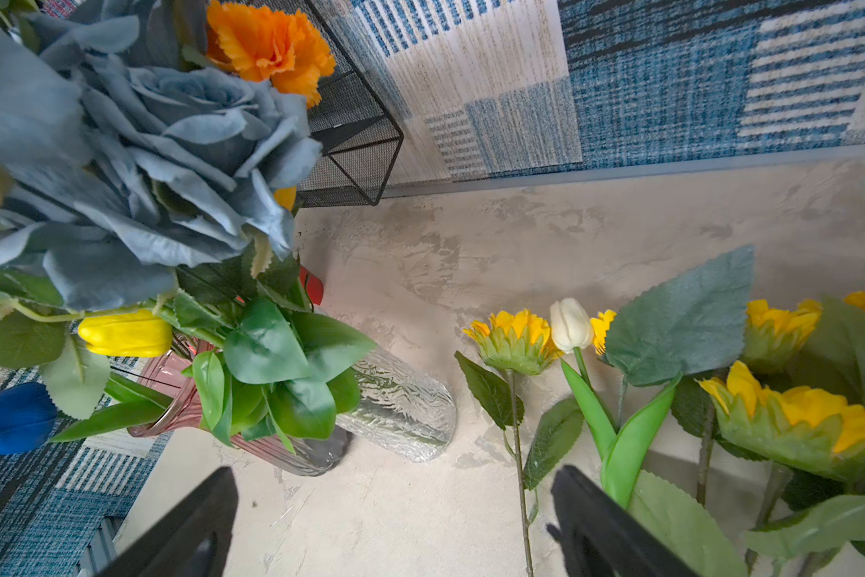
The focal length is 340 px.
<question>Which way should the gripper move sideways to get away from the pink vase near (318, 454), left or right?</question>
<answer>right</answer>
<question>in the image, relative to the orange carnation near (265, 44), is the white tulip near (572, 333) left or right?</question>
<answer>right</answer>
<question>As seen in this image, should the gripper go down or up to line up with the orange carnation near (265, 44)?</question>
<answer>up</answer>
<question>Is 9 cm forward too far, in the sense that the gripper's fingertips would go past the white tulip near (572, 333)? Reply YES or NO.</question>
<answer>NO</answer>
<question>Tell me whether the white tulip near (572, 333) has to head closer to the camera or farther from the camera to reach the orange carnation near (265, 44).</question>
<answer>closer</answer>
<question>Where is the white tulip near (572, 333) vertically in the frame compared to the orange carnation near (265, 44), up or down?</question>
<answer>down</answer>
